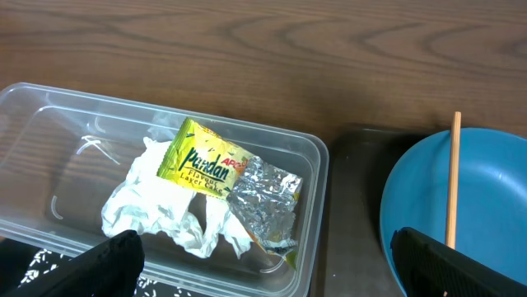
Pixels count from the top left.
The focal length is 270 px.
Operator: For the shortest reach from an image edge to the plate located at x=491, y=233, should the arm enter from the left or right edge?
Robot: Right
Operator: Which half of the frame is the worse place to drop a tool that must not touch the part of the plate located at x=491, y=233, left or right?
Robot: Right
